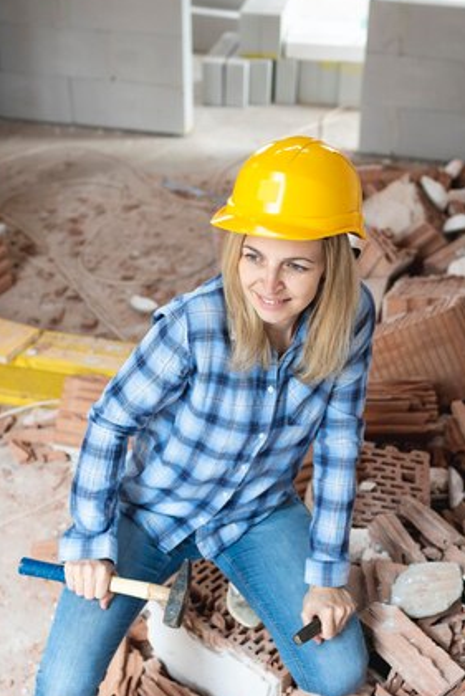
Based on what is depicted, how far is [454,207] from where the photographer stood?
557 cm

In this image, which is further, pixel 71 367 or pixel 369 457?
pixel 71 367

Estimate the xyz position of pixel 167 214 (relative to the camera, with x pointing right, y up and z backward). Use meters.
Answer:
(-0.47, 0.98, -6.55)

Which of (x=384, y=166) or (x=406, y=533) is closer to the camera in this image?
(x=406, y=533)

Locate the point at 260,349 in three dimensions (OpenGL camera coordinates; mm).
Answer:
(72, -5, -2230)

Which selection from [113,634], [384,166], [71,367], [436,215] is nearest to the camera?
[113,634]

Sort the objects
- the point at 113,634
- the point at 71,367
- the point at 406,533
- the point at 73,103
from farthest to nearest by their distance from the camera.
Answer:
the point at 73,103 → the point at 71,367 → the point at 406,533 → the point at 113,634

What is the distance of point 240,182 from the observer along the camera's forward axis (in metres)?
2.15

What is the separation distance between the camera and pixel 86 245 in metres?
6.09

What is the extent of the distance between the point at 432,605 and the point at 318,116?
6.53 meters

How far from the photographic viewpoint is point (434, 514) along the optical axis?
119 inches

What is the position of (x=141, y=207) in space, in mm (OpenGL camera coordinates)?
(-675, 1044, -6644)

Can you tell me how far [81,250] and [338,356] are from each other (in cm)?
402

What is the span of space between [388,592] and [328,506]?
0.46 meters

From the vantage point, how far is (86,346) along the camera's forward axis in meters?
4.41

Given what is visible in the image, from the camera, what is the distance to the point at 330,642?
7.86 ft

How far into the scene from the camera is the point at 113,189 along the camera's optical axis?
691 centimetres

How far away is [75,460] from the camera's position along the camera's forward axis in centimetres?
399

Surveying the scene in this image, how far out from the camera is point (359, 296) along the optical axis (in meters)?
2.29

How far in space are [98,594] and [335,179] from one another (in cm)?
123

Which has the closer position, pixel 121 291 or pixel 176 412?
pixel 176 412

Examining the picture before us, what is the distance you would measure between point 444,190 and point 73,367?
286cm

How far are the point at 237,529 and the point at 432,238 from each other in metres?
2.99
